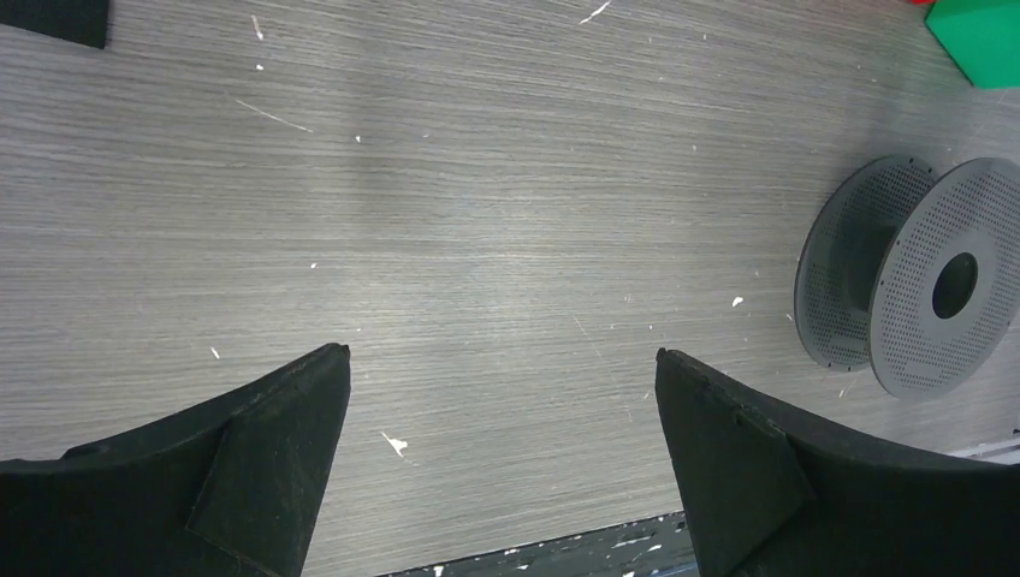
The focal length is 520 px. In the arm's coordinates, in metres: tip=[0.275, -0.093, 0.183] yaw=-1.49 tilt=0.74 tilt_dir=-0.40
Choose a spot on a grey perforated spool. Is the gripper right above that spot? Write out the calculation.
Grey perforated spool: at (940, 325)
Where the gripper would land: (391, 261)
Gap right in the image ≈ 0.421 m
Gap up in the image ≈ -0.069 m
Image right, in the arm's axes = (cos(yaw), sin(yaw)) = (cos(-1.49), sin(-1.49)) = (0.081, -0.997)
Image up, in the arm's axes = (-sin(yaw), cos(yaw)) = (0.997, 0.081)
Move = gap right * image right + gap up * image up = 0.421 * (0.081, -0.997) + (-0.069) * (0.997, 0.081) = (-0.035, -0.425) m
Target = tip + move = (0.275, -0.093) + (-0.035, -0.425) = (0.240, -0.518) m
Distance to move = sqrt((-0.035)^2 + (-0.425)^2) = 0.426 m
Lined up (within 0.02 m)? 0.426 >= 0.02, so no
